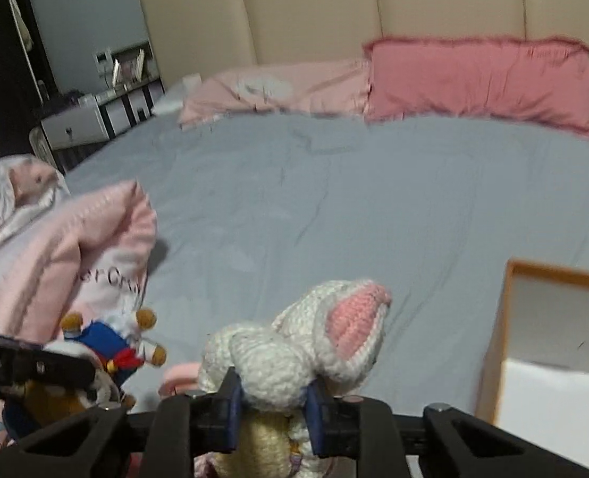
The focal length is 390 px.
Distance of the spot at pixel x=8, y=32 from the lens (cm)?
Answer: About 127.9 centimeters from the camera.
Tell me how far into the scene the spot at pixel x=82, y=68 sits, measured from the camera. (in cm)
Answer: About 152.7 centimeters from the camera.
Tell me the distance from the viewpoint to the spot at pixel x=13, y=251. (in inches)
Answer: 13.8 inches, roughly.
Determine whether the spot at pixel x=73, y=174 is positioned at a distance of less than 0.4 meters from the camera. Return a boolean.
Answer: false
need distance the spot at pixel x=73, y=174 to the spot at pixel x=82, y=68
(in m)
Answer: Around 0.893 meters.
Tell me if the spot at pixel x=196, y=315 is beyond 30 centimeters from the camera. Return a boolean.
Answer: true
